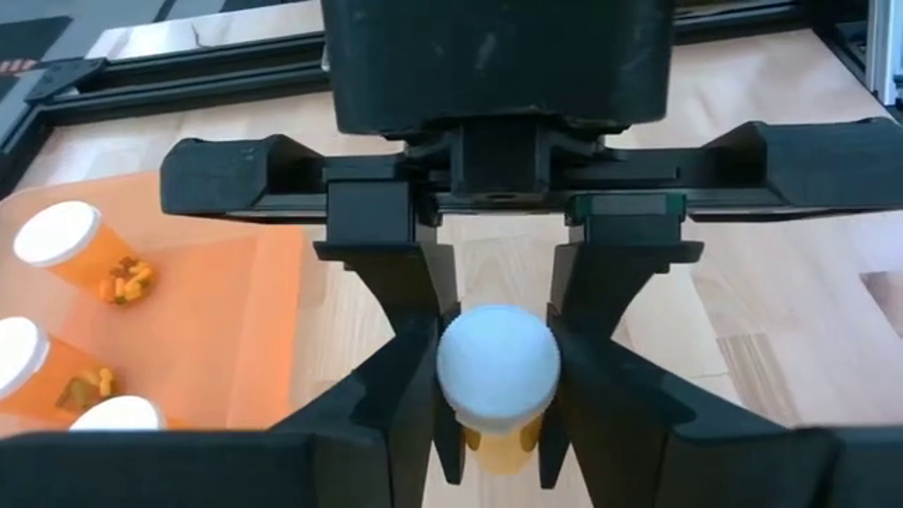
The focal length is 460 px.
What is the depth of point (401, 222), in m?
0.110
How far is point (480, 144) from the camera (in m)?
0.086
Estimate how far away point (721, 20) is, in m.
0.390
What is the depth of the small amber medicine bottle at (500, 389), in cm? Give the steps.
Real size ≈ 2.3 cm
Edge pixels: (442, 389), (556, 389)
Size in pixels = 556 − 442 = 114 px
Distance = focal length × real size ÷ size in pixels = 460 × 2.3 ÷ 114 = 9.3 cm
